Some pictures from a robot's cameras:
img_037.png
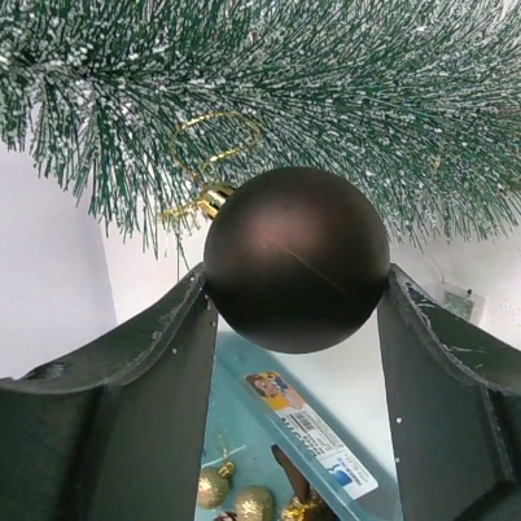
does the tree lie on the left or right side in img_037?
Left
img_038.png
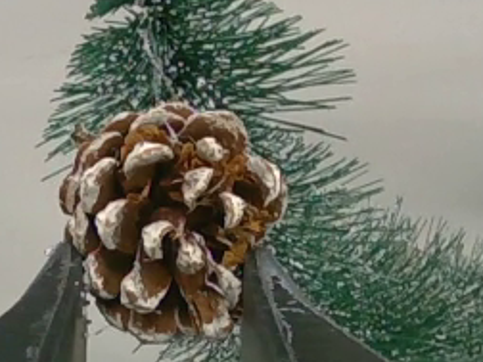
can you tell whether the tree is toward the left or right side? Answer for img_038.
Right
